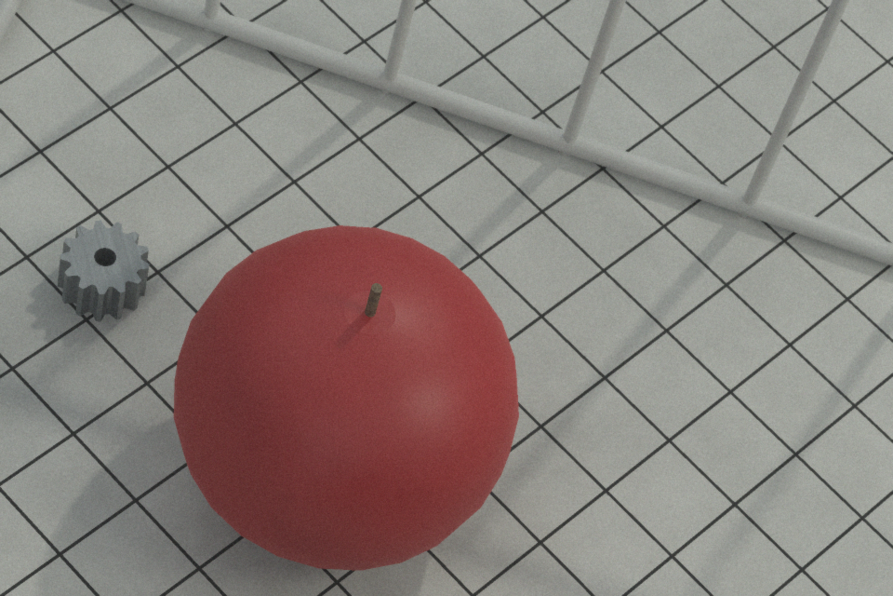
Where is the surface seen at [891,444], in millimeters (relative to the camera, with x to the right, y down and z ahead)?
(116, 38, 723)

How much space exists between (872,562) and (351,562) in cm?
14.3

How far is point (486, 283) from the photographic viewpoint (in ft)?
2.392

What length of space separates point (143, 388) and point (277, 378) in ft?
0.268

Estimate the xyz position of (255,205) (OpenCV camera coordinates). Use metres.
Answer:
(-0.050, -0.024, 0.730)

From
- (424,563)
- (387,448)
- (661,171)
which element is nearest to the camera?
(387,448)

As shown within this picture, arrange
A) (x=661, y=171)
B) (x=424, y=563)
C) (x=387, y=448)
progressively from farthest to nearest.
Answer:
(x=661, y=171)
(x=424, y=563)
(x=387, y=448)

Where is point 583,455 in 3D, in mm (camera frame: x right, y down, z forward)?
(35, 40, 705)

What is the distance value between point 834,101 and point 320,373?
225mm

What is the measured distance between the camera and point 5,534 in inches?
26.20

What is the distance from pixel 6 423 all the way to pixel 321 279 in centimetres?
10.0

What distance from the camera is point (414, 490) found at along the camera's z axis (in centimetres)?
62.7

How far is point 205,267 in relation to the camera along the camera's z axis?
2.352 feet

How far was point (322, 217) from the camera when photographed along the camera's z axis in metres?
0.732

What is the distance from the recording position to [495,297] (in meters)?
0.727

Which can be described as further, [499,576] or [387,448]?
[499,576]

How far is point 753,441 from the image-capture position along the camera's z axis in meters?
0.717

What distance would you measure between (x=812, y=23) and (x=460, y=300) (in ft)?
0.666

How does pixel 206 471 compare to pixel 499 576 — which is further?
pixel 499 576

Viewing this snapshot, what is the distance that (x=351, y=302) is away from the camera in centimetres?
62.8

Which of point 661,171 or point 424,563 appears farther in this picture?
point 661,171

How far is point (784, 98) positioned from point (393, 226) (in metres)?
0.124

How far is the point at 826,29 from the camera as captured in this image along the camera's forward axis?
68.8 cm
